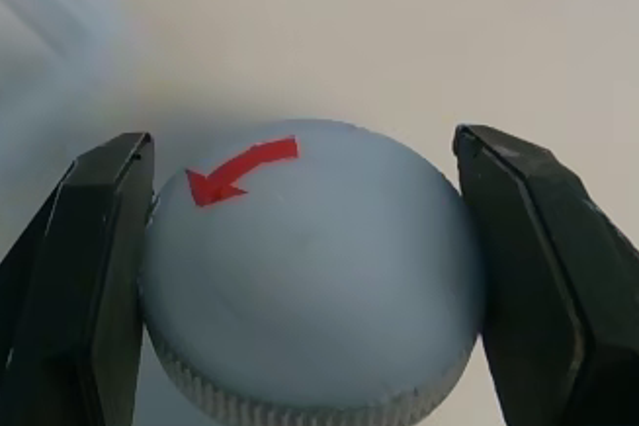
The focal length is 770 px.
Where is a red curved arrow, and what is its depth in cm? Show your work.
Pixel: (245, 170)
Edges: (193, 191), (298, 150)
Span in the image = √((298 − 193)² + (191 − 150)²) = 113 px
Actual span ≈ 1.7 cm
Depth = focal length × actual span ÷ span in the image = 770 × 1.7 ÷ 113 = 11.6 cm
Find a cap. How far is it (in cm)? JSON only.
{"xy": [311, 251], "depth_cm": 10.5}
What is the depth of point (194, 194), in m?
0.115
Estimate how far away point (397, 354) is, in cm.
9.9
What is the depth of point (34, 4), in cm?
20.5
